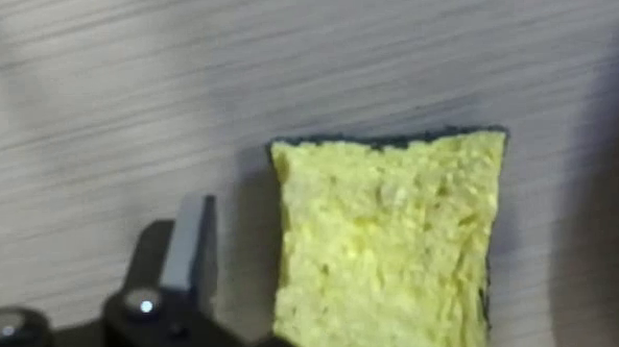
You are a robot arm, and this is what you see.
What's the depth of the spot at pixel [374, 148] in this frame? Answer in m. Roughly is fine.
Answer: Roughly 0.18 m from the viewpoint.
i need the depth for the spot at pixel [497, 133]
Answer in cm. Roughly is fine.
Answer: 17 cm.
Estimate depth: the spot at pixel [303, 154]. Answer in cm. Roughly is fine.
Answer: That's 17 cm.
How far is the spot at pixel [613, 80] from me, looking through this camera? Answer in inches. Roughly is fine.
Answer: The camera is 7 in from the spot at pixel [613, 80].
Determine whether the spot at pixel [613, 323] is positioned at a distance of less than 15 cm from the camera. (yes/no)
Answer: no
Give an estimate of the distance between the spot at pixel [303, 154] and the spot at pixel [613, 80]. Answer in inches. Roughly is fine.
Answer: I get 3 in.
